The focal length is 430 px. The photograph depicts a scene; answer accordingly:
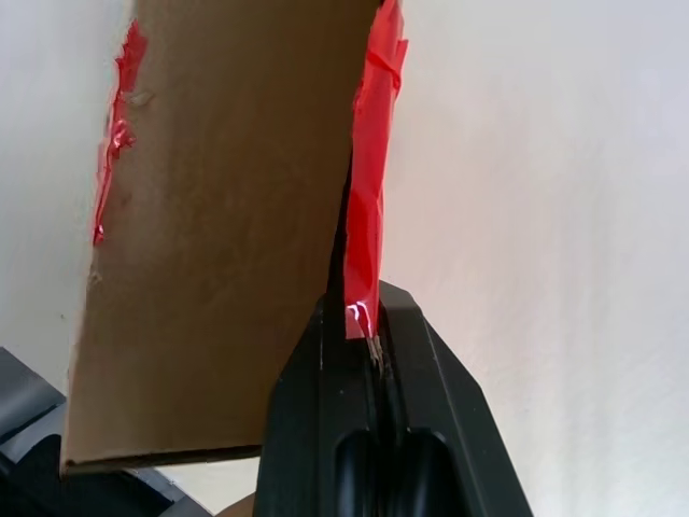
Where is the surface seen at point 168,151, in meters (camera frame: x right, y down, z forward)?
(-0.049, -0.031, 0.122)

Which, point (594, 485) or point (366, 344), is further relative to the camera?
point (594, 485)

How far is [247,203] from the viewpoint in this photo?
116mm

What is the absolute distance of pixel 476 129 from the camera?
17.7cm

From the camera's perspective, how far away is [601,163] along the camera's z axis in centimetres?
17.3

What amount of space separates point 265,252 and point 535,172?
0.124 meters

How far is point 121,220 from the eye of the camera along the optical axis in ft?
0.386

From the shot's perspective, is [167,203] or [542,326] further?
[542,326]

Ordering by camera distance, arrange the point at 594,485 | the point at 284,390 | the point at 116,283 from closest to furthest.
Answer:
the point at 284,390, the point at 116,283, the point at 594,485

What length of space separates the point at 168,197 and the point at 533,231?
0.460 feet

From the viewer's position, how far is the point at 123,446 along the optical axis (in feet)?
0.307

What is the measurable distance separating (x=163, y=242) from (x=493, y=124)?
5.46 inches

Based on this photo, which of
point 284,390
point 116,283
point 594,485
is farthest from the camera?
point 594,485

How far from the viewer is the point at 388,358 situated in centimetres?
6.5

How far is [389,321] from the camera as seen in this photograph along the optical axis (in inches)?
2.74

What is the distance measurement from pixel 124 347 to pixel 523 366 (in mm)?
148

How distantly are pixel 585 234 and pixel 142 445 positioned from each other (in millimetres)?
173

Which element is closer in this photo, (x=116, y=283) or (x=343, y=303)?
(x=343, y=303)

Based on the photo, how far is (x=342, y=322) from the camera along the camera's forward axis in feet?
0.228

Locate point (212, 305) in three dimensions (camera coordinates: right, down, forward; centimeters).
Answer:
(-3.2, 1.2, 11.0)

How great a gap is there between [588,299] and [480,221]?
0.054m

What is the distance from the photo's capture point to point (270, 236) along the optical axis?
113 millimetres

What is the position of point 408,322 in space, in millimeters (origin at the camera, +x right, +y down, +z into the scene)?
(12, 11, 70)
